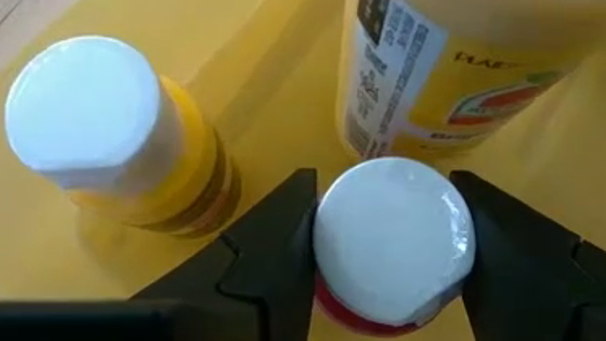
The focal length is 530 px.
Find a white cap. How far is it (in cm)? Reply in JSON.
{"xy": [393, 230], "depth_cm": 8.4}
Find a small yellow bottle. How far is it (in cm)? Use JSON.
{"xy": [110, 131], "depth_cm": 8.7}
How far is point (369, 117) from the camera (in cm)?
12.8
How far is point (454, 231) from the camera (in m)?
0.085
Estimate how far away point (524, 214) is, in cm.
8.2
